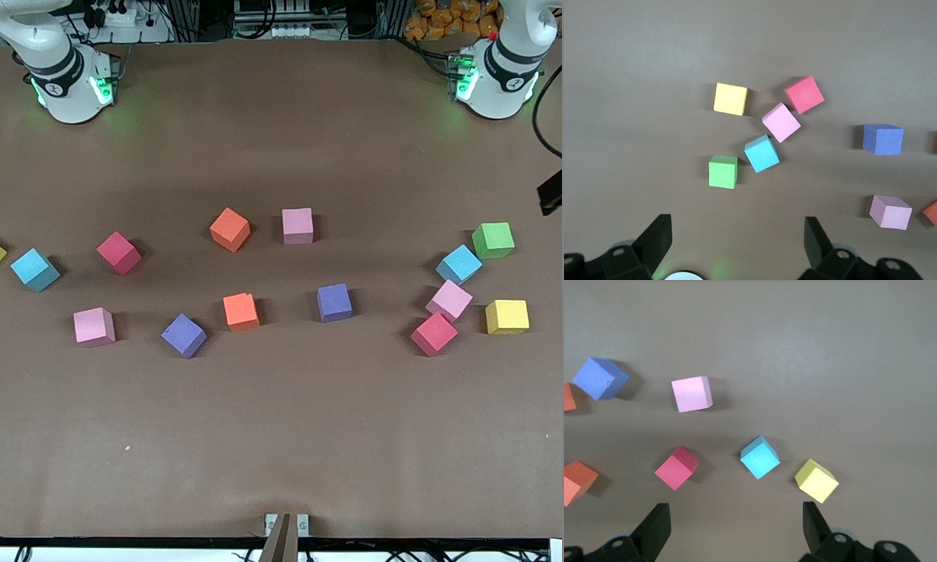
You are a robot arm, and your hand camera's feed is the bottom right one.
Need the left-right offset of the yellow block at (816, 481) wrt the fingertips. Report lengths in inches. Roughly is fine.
6 in right
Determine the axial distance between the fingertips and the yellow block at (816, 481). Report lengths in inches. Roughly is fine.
12 in
